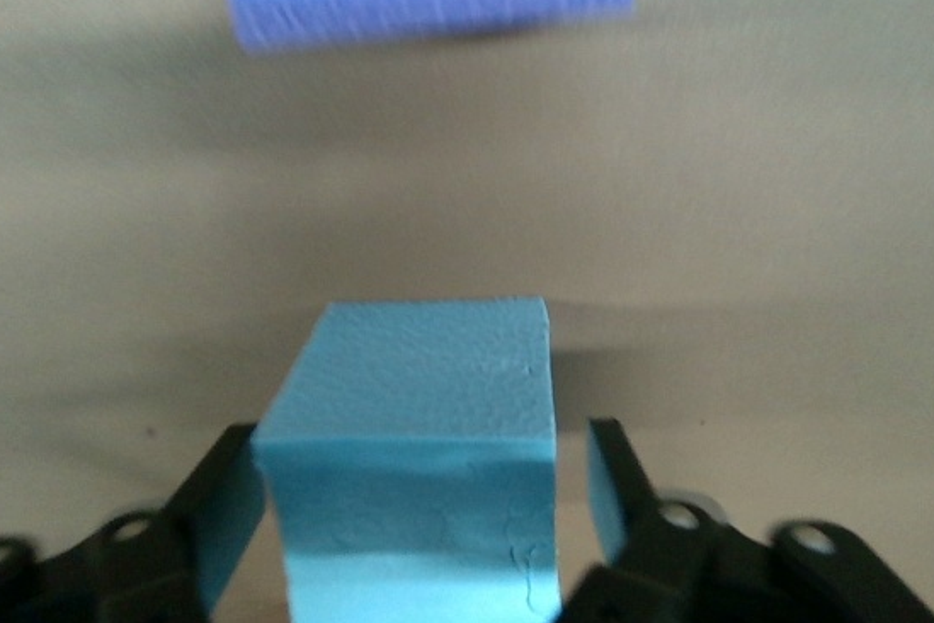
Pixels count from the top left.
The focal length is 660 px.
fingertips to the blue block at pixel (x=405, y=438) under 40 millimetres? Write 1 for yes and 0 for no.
0

